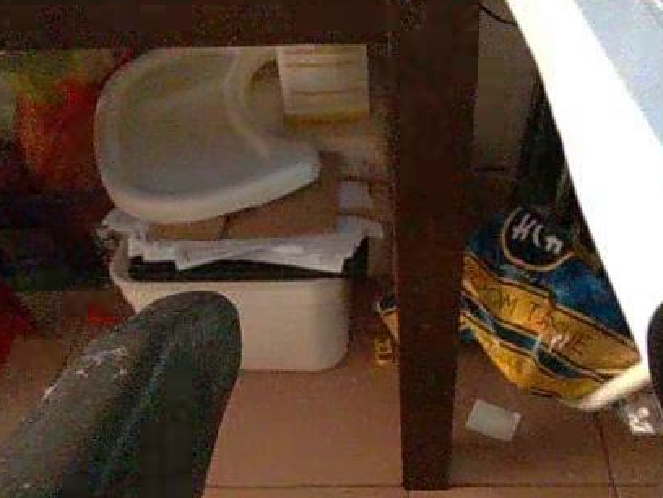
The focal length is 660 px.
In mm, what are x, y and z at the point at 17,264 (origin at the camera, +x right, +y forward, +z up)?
(-481, 1075, -26)

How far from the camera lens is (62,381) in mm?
73

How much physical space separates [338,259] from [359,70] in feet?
0.896

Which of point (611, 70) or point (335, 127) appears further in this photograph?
point (335, 127)

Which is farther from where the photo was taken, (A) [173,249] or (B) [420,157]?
(A) [173,249]

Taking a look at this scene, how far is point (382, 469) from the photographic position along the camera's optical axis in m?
0.842

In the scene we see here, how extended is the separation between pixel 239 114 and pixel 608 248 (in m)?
0.822

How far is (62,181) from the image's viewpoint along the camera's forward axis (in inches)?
39.85

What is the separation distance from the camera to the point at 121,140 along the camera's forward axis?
3.037 ft

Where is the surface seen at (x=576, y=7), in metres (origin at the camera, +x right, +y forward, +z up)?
(0.084, 0.224, 0.083)

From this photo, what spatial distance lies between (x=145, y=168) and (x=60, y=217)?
0.703 feet

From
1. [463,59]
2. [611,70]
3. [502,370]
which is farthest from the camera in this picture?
[502,370]

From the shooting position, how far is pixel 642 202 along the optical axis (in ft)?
0.526

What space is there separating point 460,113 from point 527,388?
0.496 meters

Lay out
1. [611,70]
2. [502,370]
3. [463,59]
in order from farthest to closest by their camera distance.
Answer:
[502,370] > [463,59] > [611,70]

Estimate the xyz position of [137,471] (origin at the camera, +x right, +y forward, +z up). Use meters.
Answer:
(-0.019, 0.067, -0.022)

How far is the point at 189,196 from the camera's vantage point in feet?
2.802

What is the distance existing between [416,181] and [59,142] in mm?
654

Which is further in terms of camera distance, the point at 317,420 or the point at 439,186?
the point at 317,420

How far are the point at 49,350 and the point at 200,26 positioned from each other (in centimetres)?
65.7

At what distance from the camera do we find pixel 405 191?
0.526 metres

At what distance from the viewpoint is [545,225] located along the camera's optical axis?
0.892 metres

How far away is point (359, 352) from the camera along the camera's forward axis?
0.981 metres
